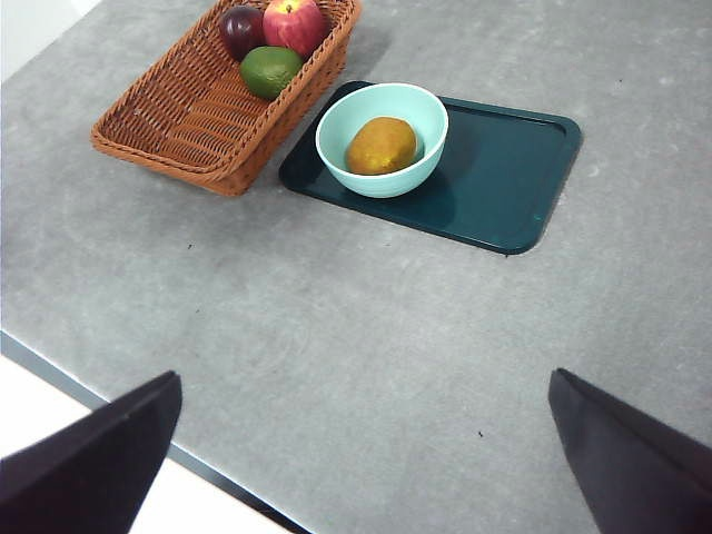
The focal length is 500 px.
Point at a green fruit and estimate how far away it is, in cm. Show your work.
Location: (269, 69)
Endpoints: (250, 90), (285, 48)
Apparent span = √((285 - 250)² + (90 - 48)²) = 55 px
True span ≈ 6.0 cm
Depth = focal length × true span / apparent span = 500 × 6.0 / 55 = 54.5 cm
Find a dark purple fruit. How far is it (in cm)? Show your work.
Location: (241, 27)
Endpoints: (224, 40), (261, 19)
Apparent span = √((261 - 224)² + (40 - 19)²) = 43 px
True span ≈ 5.2 cm
Depth = focal length × true span / apparent span = 500 × 5.2 / 43 = 60.5 cm
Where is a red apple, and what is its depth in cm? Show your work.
Location: (295, 22)
Endpoints: (263, 28), (328, 28)
Apparent span = 328 - 263 = 65 px
True span ≈ 7.3 cm
Depth = focal length × true span / apparent span = 500 × 7.3 / 65 = 56.2 cm
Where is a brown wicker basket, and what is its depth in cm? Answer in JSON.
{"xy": [201, 111], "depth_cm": 59.9}
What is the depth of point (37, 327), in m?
0.48
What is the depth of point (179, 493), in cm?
37.1
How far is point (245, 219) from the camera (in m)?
0.50
